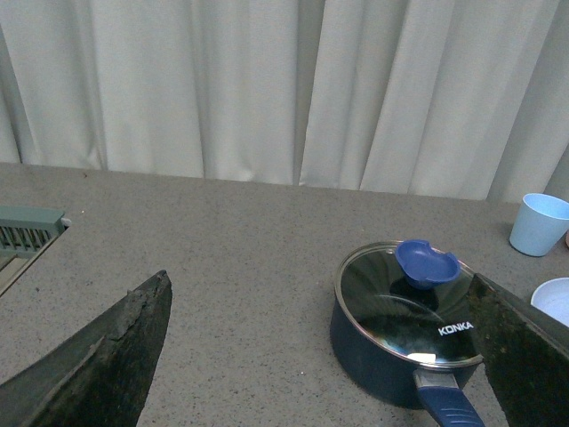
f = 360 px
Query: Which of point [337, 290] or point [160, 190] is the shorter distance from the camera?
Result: Point [337, 290] is closest.
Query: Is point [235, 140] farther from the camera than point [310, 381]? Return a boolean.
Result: True
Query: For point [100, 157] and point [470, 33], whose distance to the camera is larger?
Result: Point [100, 157].
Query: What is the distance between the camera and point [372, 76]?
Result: 609 mm.
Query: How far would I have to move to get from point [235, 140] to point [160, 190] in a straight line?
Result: Best guess: 173 mm.
